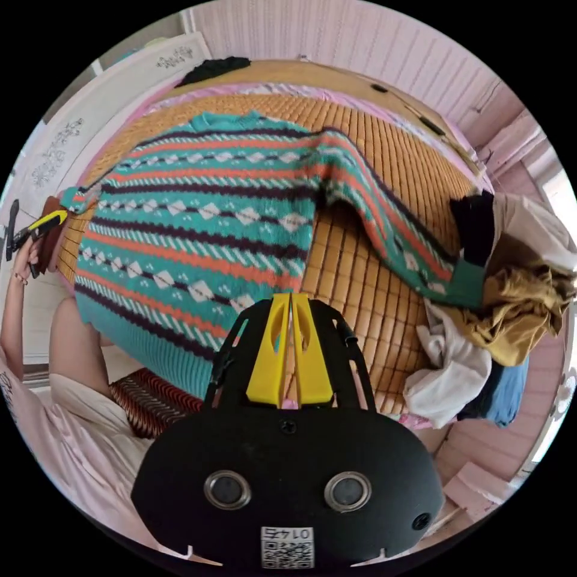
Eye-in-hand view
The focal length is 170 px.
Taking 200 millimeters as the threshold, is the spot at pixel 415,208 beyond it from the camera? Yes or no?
Yes
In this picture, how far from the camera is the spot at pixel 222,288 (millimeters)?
246 millimeters
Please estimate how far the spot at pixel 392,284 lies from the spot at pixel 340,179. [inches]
8.0 inches
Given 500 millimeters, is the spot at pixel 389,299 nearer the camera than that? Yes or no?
Yes
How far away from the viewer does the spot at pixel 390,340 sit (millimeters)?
258 millimeters
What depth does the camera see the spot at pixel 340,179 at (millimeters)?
237 millimeters
